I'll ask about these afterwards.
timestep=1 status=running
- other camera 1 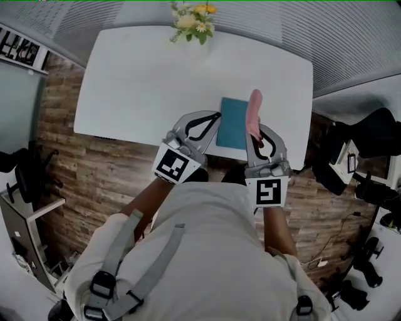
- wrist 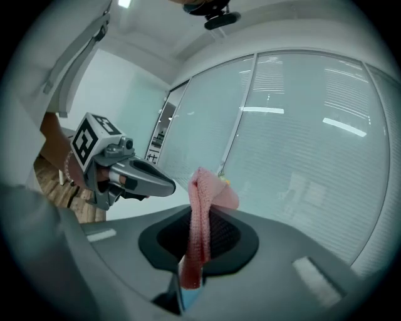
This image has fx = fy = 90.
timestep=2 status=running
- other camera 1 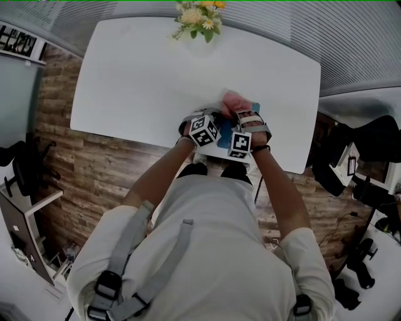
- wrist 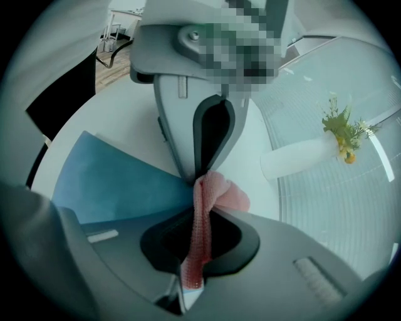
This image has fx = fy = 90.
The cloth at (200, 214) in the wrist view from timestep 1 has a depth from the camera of 9.0 cm.
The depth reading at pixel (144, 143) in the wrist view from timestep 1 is 202.1 cm.
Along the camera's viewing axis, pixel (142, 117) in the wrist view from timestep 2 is 10.7 cm out.
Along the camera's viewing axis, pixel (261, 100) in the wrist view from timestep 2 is 74.6 cm out.
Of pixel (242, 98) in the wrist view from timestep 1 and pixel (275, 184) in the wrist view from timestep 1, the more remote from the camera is pixel (242, 98) in the wrist view from timestep 1.
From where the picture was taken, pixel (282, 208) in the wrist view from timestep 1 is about 37.1 cm away.
